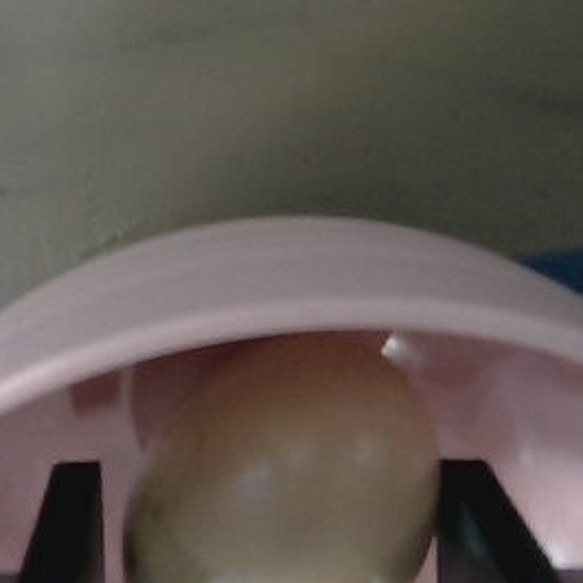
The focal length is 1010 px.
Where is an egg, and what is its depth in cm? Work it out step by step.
Location: (283, 500)
Edges: (128, 506), (435, 506)
Apparent size = 435 - 128 = 307 px
True size ≈ 4.5 cm
Distance from the camera = focal length * true size / apparent size = 1010 * 4.5 / 307 = 14.8 cm
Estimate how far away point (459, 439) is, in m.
0.17
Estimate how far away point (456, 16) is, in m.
0.14
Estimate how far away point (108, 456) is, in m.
0.16
